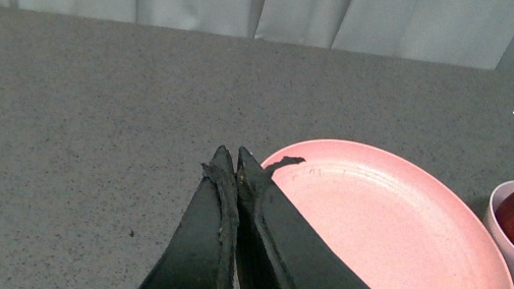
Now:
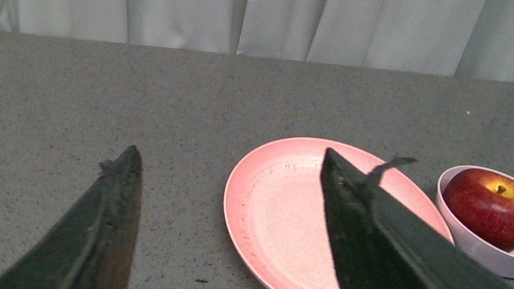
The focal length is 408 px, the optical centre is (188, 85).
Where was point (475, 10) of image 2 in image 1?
out of view
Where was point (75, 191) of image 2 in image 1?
[72, 194]
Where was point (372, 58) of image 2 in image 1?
[404, 47]
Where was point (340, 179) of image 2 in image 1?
on the gripper
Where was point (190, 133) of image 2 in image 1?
[203, 129]
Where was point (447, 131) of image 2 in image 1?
[490, 134]
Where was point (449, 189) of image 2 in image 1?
[503, 209]
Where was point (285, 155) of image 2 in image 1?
[310, 158]
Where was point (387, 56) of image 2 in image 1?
[422, 46]
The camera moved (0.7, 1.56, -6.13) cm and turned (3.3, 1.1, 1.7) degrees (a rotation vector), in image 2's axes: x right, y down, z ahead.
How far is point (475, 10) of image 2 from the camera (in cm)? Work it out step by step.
Match in image 1: out of view, so can't triangulate
Estimated depth ≈ 66.0 cm
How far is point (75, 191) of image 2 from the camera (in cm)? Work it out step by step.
Match in image 1: (72, 194)
Lens distortion: small
Without the rotation = (72, 194) rotated by (-3.3, -1.1, -1.7) degrees = (65, 224)
Shift in y = 224 - 191 = 33 px
Pixels from centre = 224 - 85 = 139 px
Depth = (focal length · move down - pixels from centre · move ahead) / shift = (408 · 1.56 - 139 · (-6.13)) / 33 = (636.48 - (-852.07)) / 33 = 1488.55 / 33 = 45.1 cm
